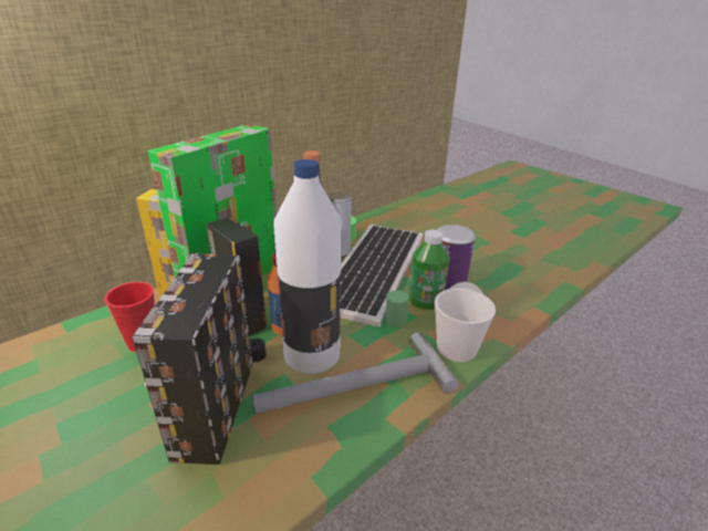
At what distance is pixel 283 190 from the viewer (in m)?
1.334

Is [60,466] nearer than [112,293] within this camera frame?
Yes

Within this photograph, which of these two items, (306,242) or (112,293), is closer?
(306,242)

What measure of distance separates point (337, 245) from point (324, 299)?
0.257 feet

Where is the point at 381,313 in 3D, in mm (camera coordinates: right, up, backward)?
(47, -84, -789)

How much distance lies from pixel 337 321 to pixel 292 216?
0.603 ft

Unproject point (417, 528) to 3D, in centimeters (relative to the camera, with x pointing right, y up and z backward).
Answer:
(16.3, -67.1, -115.5)

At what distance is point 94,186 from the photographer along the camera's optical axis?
98.2 cm

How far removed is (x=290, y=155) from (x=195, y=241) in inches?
24.86

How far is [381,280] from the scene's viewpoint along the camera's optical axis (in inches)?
34.49

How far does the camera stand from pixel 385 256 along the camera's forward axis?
95.9cm

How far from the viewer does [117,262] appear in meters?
1.083

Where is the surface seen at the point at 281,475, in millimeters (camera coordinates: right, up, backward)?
(-86, -249, -536)

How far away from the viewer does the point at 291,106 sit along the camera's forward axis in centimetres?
123.8

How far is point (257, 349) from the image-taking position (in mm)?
689

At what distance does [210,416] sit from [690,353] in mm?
1940

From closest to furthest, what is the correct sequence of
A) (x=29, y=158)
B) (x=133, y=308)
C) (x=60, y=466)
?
(x=60, y=466), (x=133, y=308), (x=29, y=158)

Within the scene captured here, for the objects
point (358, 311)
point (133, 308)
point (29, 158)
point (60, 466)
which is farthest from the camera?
point (29, 158)

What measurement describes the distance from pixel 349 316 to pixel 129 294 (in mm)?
356

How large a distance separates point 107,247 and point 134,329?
18.25 inches

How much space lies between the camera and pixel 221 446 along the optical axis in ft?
1.801

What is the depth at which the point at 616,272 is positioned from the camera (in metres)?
2.270

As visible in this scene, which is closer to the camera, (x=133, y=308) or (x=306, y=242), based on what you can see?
(x=306, y=242)
